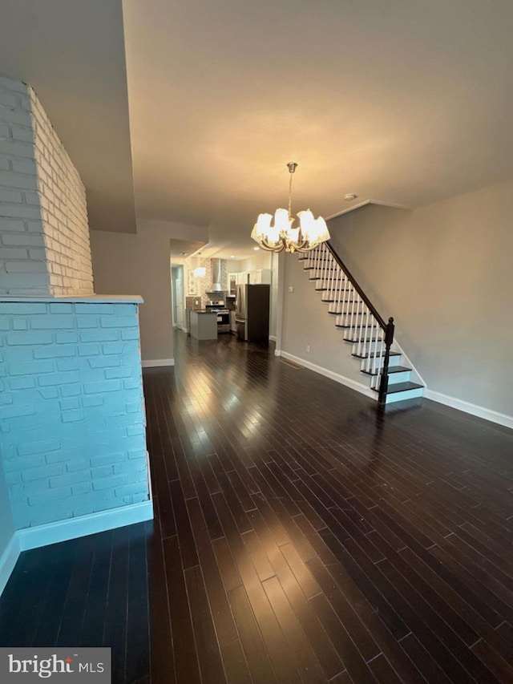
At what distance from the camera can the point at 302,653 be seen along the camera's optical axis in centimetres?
113

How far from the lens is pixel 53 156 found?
1.77m

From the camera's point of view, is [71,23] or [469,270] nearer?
[71,23]

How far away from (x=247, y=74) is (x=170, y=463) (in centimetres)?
287

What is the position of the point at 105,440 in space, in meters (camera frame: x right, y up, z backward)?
(-0.92, -0.60, -1.65)

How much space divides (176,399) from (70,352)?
243 centimetres

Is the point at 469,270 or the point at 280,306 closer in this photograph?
the point at 469,270

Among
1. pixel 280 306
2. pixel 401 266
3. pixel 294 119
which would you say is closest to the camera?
pixel 294 119

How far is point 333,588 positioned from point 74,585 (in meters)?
1.32

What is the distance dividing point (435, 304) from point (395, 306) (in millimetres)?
675

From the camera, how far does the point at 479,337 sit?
3432 millimetres

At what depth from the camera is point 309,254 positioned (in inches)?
214

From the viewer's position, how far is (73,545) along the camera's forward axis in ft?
5.27

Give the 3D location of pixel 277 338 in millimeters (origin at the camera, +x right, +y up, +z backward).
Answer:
(514, 78, -6582)

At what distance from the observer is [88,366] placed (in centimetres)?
156

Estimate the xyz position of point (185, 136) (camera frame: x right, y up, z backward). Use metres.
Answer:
(-0.60, 1.73, -2.29)

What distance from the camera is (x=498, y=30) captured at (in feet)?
4.38

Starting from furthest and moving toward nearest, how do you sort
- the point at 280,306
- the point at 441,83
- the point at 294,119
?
the point at 280,306, the point at 294,119, the point at 441,83

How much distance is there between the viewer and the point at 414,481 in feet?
7.35

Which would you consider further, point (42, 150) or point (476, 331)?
point (476, 331)

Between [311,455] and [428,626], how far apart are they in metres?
1.39

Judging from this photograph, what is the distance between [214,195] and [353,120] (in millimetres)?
2104

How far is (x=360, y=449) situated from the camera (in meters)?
2.70
